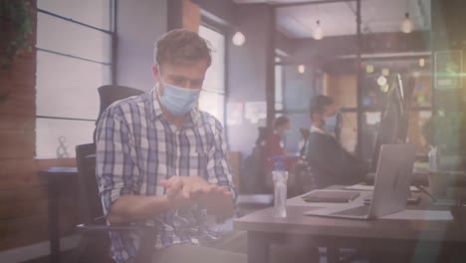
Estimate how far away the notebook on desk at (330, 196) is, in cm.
197.2
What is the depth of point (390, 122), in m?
1.934
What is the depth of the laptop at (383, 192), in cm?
152.9
